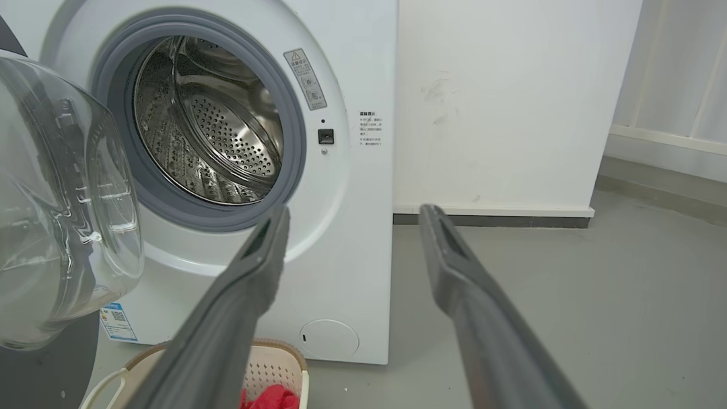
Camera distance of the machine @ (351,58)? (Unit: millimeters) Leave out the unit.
413
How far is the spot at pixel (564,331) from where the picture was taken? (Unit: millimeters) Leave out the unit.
779
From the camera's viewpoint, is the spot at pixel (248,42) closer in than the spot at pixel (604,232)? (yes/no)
Yes.
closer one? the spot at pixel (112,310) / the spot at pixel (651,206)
spot at pixel (112,310)
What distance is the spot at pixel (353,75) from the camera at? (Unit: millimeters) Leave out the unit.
422
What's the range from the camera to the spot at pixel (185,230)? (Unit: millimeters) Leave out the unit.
576
